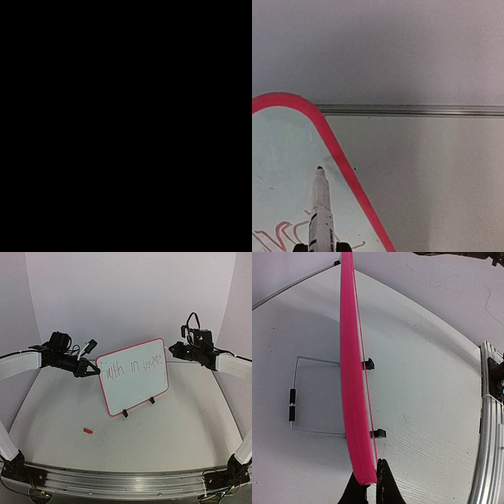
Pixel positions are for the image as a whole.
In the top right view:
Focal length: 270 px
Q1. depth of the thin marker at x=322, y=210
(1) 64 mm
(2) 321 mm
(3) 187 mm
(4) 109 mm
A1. 4

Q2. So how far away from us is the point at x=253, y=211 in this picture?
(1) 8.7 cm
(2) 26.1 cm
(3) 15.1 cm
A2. 3

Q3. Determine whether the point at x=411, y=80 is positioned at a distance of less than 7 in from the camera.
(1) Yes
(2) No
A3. 2

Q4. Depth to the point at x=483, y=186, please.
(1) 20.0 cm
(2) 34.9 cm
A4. 2

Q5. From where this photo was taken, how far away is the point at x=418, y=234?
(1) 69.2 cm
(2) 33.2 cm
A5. 2

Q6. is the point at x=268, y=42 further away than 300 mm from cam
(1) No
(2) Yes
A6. 2

